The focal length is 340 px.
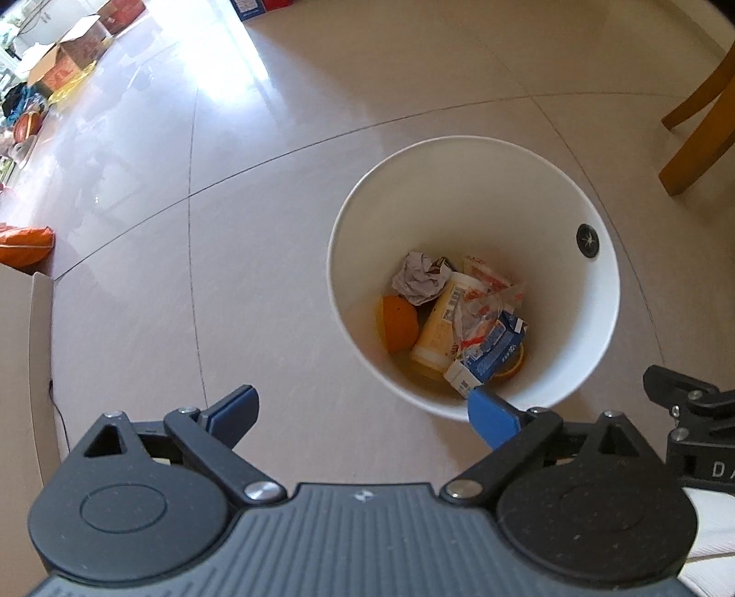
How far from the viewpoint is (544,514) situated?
0.05 meters

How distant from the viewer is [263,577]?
37 mm

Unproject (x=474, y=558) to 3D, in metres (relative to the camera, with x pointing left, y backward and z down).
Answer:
(-0.017, -0.042, 0.040)

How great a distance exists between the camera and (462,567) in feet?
0.13

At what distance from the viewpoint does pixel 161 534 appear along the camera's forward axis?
1.62 inches

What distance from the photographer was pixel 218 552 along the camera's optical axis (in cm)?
4.1

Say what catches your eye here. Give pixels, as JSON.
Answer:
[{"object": "pale yellow bottle", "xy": [440, 326]}]

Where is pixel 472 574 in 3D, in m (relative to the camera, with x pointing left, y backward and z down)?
(-0.016, -0.038, 0.040)

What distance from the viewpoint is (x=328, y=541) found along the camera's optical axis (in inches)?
1.87

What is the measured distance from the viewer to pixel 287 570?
4.0 cm

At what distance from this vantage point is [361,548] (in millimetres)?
46

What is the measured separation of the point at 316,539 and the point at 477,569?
0.088 feet
